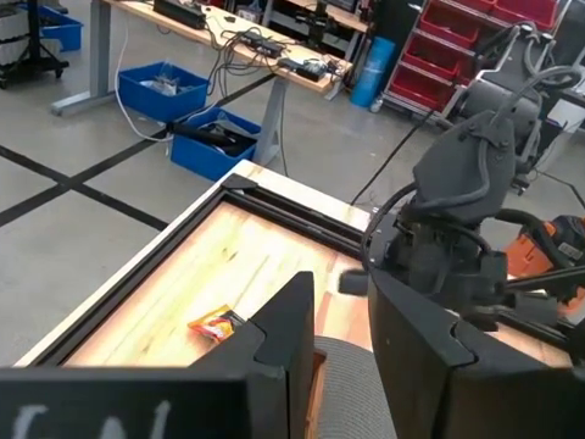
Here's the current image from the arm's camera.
checking depth order, the surface at x=408, y=39 or the surface at x=178, y=111 nearer the camera? -> the surface at x=178, y=111
The surface at x=68, y=256 or the surface at x=282, y=82: which one is nearer the camera? -> the surface at x=68, y=256
Please compare the surface at x=339, y=76 and the surface at x=250, y=115 and say which is nearer to the camera. -> the surface at x=339, y=76
Could you estimate how far the surface at x=35, y=259 is from the camera? No need to be exact. -> 1.6 m
how far is it the surface at x=339, y=76 to the surface at x=282, y=82
No need to be exact. -> 0.3 m
What's the as-the-crow-flies distance from the surface at x=408, y=39 to the surface at x=250, y=115? No need to be exact. -> 2.0 m
Could you work out the distance between the surface at x=35, y=259 and the surface at x=68, y=256? No need to be exact. -> 0.1 m
